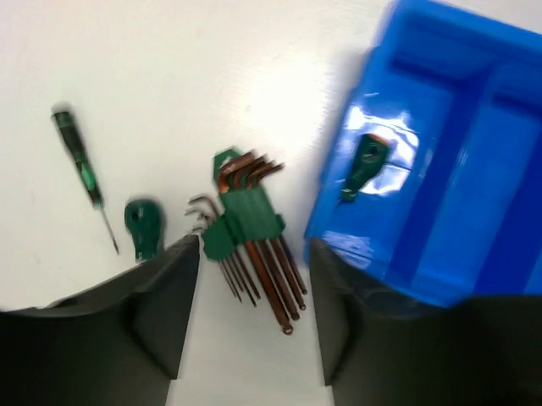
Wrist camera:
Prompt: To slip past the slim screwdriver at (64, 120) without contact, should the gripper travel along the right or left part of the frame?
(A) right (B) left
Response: (A)

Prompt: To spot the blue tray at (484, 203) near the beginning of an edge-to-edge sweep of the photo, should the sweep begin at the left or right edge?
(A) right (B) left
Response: (A)

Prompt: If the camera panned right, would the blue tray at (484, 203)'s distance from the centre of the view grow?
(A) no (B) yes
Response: (A)

